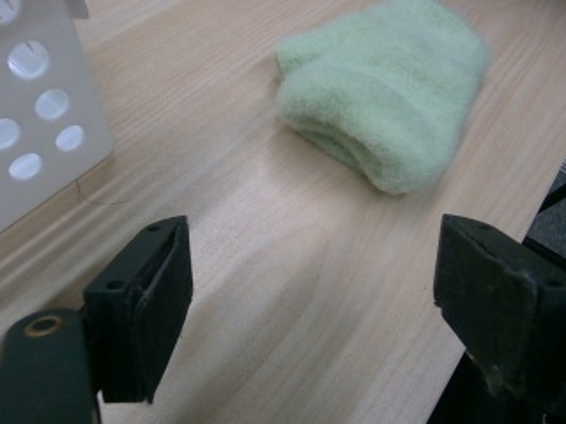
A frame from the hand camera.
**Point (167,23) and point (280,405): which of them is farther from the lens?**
Point (167,23).

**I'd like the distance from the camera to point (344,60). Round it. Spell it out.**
Fifteen centimetres.

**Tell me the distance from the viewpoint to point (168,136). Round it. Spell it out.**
Fifteen centimetres.

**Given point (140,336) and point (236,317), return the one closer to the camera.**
Point (140,336).

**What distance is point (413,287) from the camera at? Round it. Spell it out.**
Thirteen centimetres.

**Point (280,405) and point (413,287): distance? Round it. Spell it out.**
Six centimetres.

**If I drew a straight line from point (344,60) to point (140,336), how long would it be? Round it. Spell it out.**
Thirteen centimetres.

